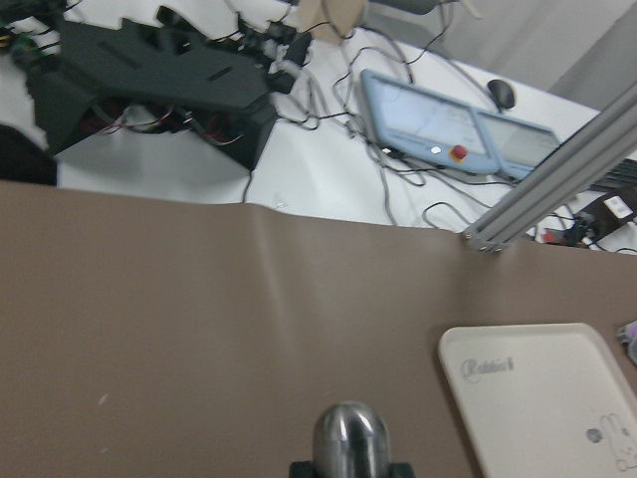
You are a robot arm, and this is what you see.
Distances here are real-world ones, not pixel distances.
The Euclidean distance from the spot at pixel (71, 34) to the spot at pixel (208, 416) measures 433 millimeters.
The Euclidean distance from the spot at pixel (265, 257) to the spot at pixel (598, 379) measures 481 millimeters.
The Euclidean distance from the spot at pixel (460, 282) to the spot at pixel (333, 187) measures 252 millimeters.
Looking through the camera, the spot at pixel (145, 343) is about 382 millimeters away.
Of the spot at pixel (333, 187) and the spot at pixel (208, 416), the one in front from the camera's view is the spot at pixel (208, 416).
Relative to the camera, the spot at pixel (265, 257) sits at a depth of 482 millimeters.
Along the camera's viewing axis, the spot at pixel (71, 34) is 507 millimeters out.
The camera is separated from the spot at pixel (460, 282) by 598 millimeters.
